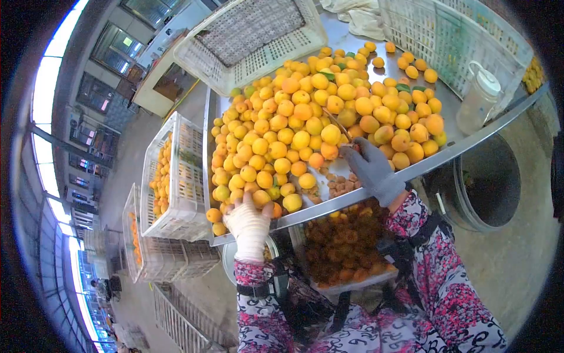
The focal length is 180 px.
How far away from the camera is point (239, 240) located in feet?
1.10

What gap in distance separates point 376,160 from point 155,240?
94.3 cm

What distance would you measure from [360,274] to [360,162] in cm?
37.9

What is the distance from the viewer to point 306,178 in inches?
17.32

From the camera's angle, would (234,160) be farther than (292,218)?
Yes

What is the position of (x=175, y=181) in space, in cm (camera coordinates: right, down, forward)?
(-39.4, 1.5, 52.0)

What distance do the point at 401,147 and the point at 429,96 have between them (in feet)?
0.67

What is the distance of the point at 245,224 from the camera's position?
1.148 feet

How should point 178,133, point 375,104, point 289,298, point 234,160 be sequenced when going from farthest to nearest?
point 178,133, point 234,160, point 375,104, point 289,298

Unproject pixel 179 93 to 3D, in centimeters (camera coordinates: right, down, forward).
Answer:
(-155.3, -116.3, 192.9)

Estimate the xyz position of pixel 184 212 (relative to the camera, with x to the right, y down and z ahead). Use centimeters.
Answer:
(-37.2, 12.0, 53.5)

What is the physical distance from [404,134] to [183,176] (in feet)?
2.35

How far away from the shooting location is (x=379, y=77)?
46.0cm

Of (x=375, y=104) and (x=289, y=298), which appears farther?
(x=375, y=104)

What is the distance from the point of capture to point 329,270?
484mm

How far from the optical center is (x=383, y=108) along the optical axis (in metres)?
0.35

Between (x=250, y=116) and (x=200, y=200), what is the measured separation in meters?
0.36

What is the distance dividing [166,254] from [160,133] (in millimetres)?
596

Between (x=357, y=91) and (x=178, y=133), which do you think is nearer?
(x=357, y=91)

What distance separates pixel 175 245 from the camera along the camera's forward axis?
0.72 meters

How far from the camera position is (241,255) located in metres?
0.32

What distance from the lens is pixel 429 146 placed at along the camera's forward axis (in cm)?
31.4

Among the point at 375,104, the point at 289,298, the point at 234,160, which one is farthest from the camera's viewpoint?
the point at 234,160
